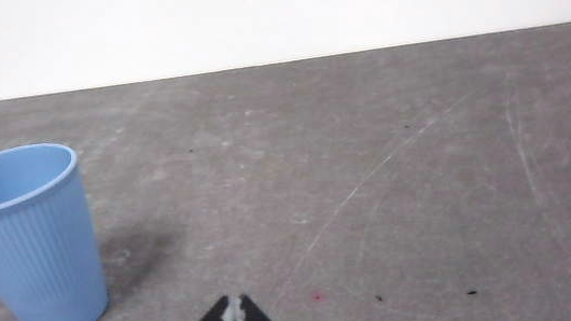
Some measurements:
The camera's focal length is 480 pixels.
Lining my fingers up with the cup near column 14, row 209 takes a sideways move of 0.112 m left.
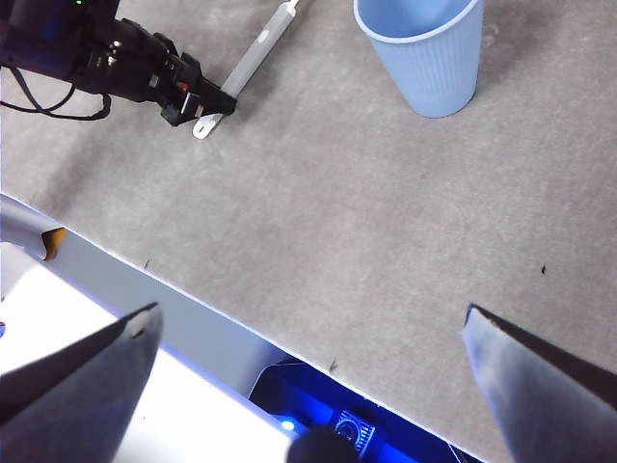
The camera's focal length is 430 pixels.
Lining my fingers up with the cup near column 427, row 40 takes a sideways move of 0.067 m right.
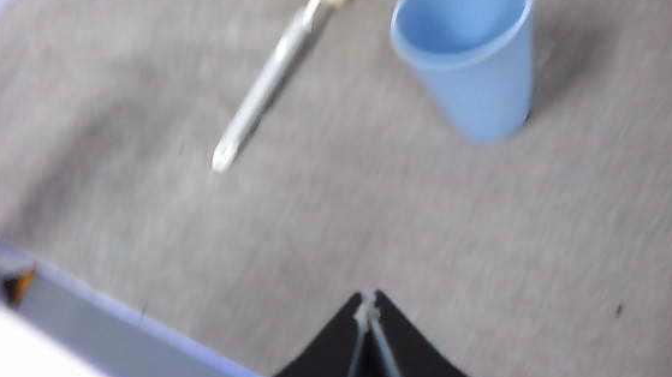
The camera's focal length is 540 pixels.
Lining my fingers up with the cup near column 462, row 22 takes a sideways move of 0.063 m right.
